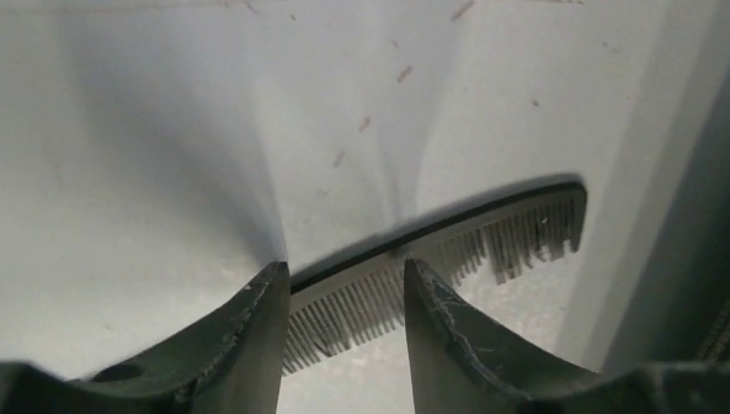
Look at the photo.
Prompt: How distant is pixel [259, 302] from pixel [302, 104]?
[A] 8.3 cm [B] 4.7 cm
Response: B

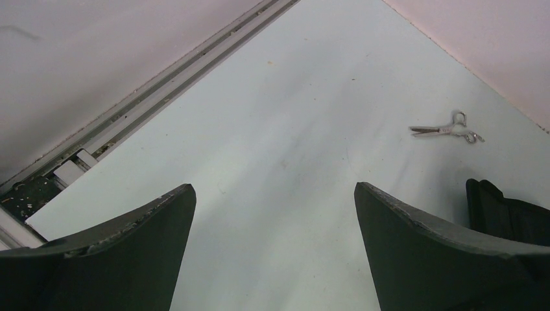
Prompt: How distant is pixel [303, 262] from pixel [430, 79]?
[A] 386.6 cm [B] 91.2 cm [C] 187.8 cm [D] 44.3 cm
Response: D

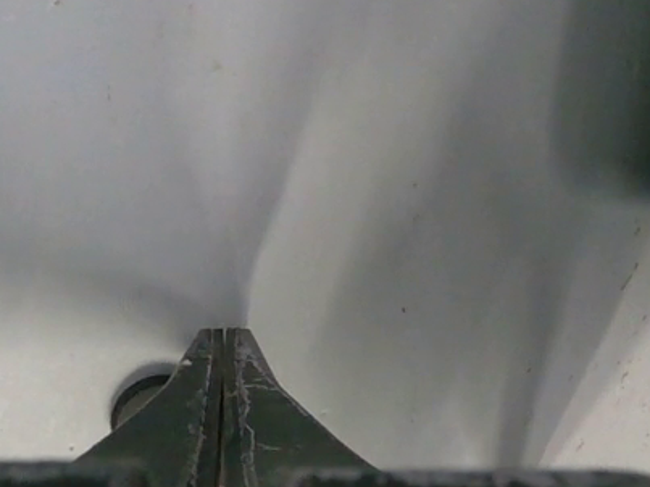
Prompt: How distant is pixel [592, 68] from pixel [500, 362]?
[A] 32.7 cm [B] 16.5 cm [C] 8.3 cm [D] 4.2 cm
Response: C

